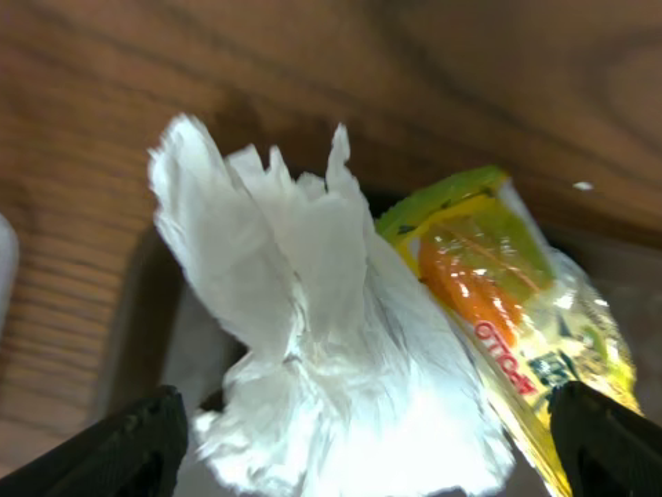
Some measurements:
Which has the lower depth value, pixel (x=466, y=272) or pixel (x=470, y=69)?

pixel (x=466, y=272)

Between pixel (x=406, y=361) and pixel (x=466, y=272), what's the distance? A rough figure will do.

approx. 36 mm

From the camera's point of view, which is nearer: pixel (x=560, y=416) or pixel (x=200, y=385)?

pixel (x=560, y=416)

Determine whether pixel (x=406, y=361) or pixel (x=534, y=182) is closer to the camera.

pixel (x=406, y=361)

Estimate the camera's range to pixel (x=28, y=399). A rough figure will do.

approx. 155 mm

